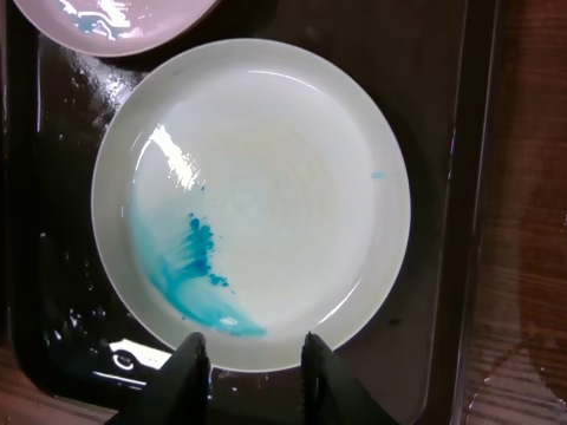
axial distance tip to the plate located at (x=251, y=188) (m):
0.142
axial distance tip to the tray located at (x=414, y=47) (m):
0.148
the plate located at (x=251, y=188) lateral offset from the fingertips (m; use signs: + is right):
-0.003
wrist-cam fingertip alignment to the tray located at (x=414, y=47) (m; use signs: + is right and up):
+0.084, +0.066
